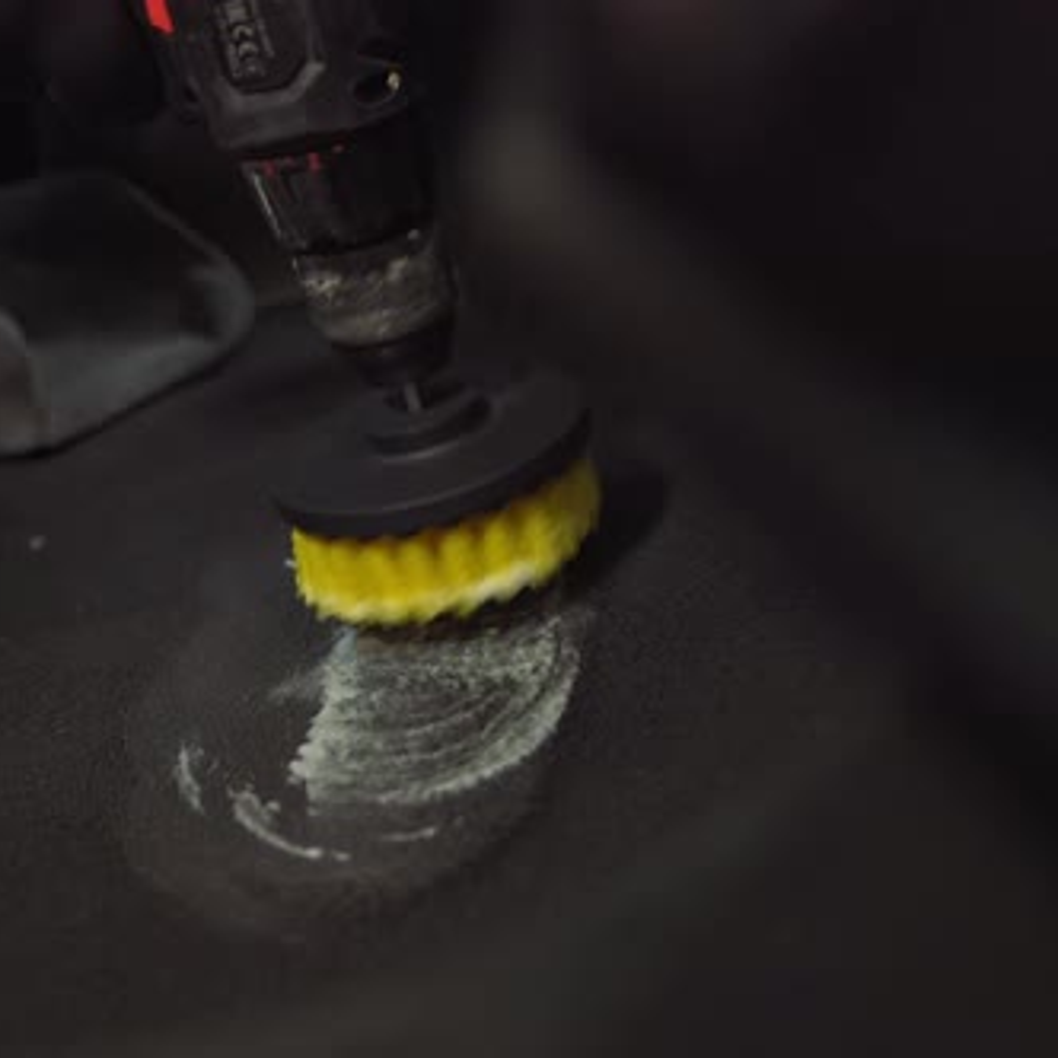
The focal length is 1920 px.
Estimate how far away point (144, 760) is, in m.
0.59
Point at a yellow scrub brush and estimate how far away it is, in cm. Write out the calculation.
Pixel: (444, 501)
Edge pixels: (294, 565), (584, 444)
Apparent size = sqrt((584 - 294)^2 + (565 - 444)^2) = 314 px
Real size ≈ 10.0 cm
Depth = focal length * real size / apparent size = 1920 * 10.0 / 314 = 61.1 cm
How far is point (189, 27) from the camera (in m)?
0.56
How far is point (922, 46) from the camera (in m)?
0.67
